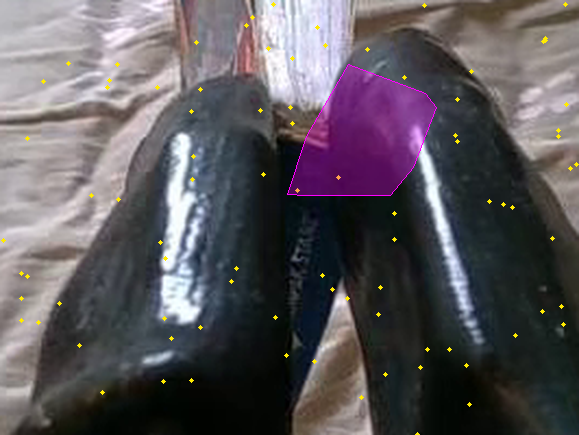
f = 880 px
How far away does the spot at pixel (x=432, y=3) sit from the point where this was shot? approximately 589 millimetres
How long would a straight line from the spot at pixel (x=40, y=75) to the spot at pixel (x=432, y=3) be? approximately 273 millimetres
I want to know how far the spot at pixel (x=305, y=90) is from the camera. approximately 103 millimetres
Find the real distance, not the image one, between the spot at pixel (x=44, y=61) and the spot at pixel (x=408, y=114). approximately 562 millimetres
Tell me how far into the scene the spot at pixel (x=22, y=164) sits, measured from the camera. approximately 536 millimetres
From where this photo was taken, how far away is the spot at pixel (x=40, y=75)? approximately 589 millimetres
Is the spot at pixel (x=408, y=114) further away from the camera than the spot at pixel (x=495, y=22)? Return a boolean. false
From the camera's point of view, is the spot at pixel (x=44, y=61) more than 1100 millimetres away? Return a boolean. false
